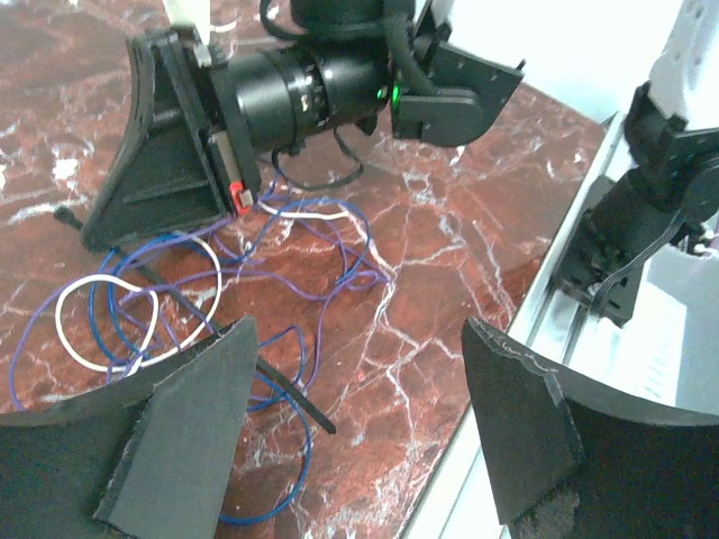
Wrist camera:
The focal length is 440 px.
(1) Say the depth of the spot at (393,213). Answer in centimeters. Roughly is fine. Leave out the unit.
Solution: 37
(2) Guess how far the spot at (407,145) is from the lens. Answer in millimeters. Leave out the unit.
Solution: 435
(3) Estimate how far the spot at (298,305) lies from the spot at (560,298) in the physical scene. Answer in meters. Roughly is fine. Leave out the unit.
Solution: 0.21
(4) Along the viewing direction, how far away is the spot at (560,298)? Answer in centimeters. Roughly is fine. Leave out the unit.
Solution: 36
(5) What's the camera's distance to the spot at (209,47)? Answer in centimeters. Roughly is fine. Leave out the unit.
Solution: 21
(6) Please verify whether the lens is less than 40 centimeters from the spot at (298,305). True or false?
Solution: True
